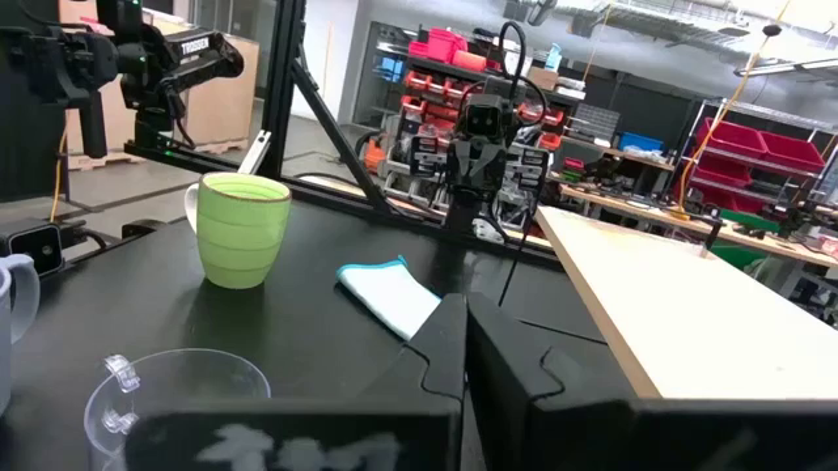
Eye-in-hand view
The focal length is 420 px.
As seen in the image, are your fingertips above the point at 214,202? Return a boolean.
False

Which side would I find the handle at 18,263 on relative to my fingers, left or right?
left

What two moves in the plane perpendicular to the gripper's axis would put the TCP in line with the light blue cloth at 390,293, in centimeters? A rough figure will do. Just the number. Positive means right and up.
[-5, -19]

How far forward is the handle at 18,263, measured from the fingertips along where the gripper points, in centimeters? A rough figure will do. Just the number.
14

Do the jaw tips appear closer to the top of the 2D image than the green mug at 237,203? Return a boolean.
False

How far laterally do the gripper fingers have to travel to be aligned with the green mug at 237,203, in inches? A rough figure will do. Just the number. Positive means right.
-8

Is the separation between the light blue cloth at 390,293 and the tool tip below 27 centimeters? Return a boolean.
False

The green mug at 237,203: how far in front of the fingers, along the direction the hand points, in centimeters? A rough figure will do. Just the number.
29

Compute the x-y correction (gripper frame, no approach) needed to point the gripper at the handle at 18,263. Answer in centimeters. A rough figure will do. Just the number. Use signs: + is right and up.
[-26, -5]

